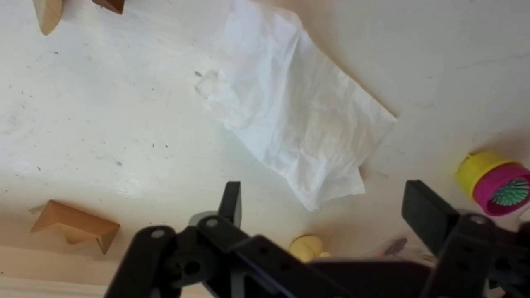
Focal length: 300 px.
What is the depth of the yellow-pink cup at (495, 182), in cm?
30.0
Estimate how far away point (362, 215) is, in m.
0.363
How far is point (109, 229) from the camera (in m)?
0.286
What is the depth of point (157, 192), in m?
0.286
